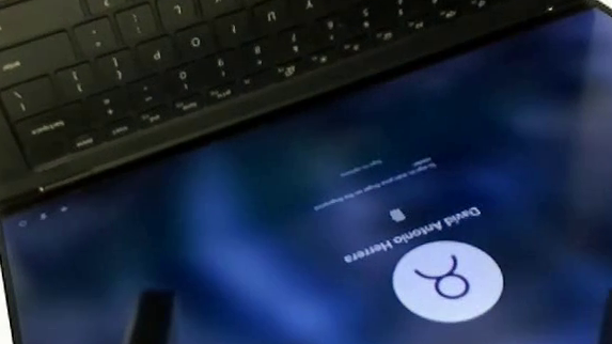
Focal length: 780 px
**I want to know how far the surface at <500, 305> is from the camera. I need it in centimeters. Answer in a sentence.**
In this image, the depth of the surface at <500, 305> is roughly 30.6 cm.

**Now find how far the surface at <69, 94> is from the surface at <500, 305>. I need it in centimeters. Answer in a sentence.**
The distance from the surface at <500, 305> to the surface at <69, 94> is 20.8 cm.

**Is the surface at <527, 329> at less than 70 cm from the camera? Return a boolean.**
true

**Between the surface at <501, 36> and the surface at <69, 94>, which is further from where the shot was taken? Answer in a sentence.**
Measured from the camera, the farther of the surface at <69, 94> and the surface at <501, 36> is the surface at <501, 36>.

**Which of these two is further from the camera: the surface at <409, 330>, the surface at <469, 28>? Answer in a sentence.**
In this photo, of the surface at <409, 330> and the surface at <469, 28>, the more distant one is the surface at <469, 28>.

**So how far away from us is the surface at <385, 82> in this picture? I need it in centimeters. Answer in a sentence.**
The distance from the camera to the surface at <385, 82> is 42.1 cm.

